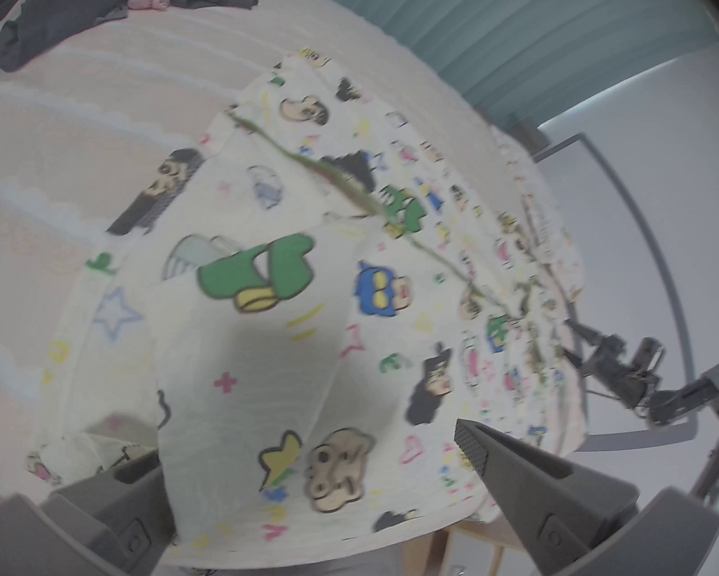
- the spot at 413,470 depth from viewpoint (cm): 12.8
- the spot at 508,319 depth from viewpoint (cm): 27.9
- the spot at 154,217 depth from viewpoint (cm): 9.0
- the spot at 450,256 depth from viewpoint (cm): 22.3
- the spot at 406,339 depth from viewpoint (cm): 16.0
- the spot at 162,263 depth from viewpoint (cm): 8.6
